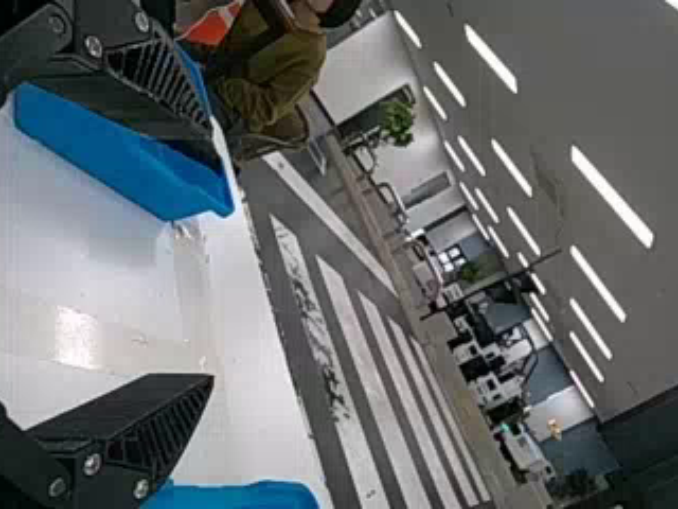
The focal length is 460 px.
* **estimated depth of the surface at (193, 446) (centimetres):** 41.2
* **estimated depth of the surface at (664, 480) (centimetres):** 121.4
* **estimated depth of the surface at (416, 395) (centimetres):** 478.1
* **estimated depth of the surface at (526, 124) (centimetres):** 548.4
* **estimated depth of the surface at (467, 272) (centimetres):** 782.8
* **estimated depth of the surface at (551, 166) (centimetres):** 545.4
